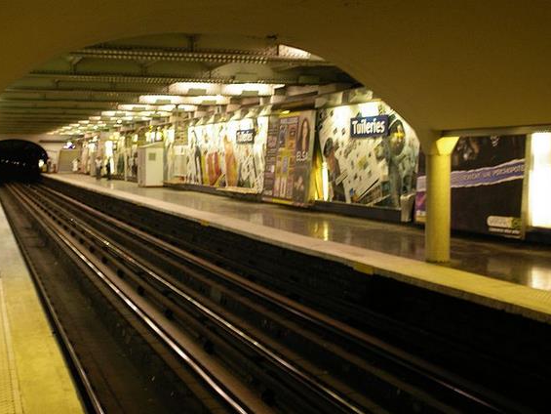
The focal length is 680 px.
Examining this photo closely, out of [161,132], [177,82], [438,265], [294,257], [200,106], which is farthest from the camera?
[161,132]

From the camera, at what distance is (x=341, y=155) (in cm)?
1726

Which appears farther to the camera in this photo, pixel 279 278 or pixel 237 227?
pixel 237 227

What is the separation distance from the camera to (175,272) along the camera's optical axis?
1432 centimetres

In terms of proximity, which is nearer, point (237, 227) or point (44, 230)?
point (237, 227)

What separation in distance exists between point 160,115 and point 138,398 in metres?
26.3

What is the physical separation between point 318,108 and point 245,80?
8.77 ft

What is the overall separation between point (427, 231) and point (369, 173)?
6186mm

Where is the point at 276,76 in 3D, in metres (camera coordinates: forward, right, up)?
(17.13, 0.02, 3.28)

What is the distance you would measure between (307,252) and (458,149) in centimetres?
379

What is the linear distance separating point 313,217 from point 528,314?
10.1 m

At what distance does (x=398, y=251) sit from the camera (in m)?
10.7

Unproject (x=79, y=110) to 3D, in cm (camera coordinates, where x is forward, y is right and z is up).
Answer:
(2886, -832, 408)

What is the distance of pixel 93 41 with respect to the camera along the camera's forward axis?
6.88 m

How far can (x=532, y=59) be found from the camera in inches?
260

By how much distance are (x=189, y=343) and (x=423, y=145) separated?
435 cm

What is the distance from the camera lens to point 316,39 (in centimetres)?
757

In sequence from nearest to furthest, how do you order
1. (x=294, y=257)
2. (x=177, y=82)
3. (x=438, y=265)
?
(x=438, y=265) < (x=294, y=257) < (x=177, y=82)

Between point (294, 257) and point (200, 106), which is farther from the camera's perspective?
point (200, 106)

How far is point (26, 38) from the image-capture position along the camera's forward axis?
5718mm

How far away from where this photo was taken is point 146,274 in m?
13.4

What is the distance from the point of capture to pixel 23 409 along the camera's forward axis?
496 cm

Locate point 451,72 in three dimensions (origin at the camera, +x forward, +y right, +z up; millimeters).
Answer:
(7763, 2001, 1528)
